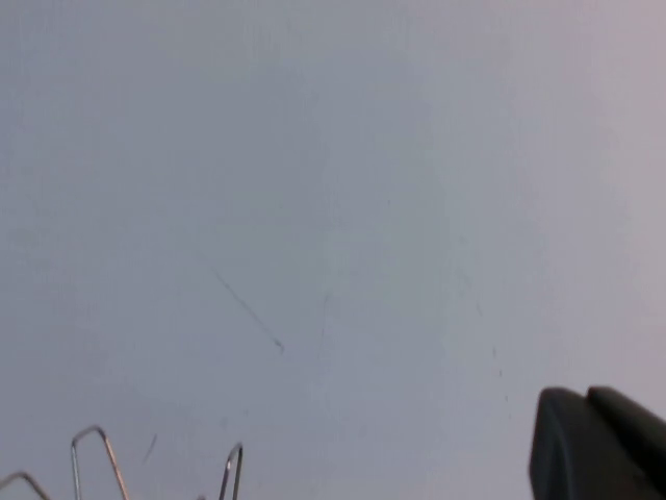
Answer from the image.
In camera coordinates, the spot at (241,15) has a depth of 389 mm.
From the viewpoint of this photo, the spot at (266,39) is 390 mm away.
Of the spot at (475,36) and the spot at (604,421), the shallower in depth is the spot at (604,421).
